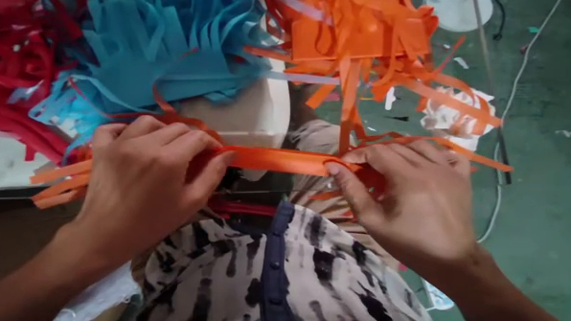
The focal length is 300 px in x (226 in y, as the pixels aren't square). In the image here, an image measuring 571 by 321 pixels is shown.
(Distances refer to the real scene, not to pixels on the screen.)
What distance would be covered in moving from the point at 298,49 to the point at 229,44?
0.07 m

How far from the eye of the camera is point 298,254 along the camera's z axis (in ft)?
1.47

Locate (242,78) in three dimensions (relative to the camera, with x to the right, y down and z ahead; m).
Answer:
(-0.042, -0.105, 0.277)

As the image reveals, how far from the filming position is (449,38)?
1265 millimetres

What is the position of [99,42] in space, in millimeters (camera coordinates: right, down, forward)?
(-160, -134, 227)

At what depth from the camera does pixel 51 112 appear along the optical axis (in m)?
0.22

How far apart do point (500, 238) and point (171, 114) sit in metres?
1.50

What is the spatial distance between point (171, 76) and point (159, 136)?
3.47 inches

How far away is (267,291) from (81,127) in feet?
0.97

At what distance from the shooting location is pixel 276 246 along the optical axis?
0.45m

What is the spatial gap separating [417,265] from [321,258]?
0.23 metres

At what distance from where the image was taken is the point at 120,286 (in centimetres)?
77.4

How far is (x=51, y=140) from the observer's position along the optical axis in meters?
0.24

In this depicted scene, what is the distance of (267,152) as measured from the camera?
0.27 m

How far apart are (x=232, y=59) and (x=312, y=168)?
15.6 cm

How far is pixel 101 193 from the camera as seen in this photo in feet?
0.65

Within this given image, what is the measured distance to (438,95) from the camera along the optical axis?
300 mm

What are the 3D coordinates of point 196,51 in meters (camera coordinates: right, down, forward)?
(-0.083, -0.132, 0.257)
